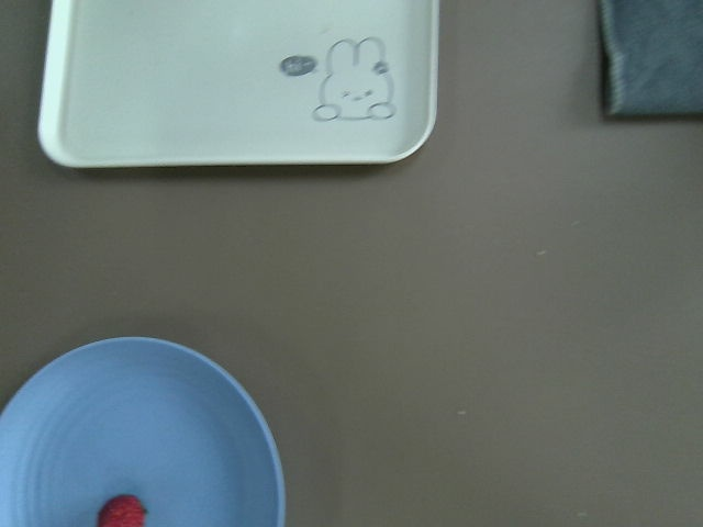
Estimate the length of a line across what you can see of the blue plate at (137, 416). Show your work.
Physical size: about 11.8 cm
Edges: (142, 338), (142, 500)
Size in the image = 500 - 338 = 162 px
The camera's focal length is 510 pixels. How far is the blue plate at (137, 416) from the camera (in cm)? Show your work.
Depth = focal length * physical size / size in the image = 510 * 11.8 / 162 = 37.1 cm
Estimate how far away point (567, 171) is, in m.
0.356
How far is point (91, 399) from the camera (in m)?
0.366
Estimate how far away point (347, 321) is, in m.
0.363
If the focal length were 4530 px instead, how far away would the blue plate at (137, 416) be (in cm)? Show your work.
Depth = focal length * physical size / size in the image = 4530 * 11.8 / 162 = 330.0 cm
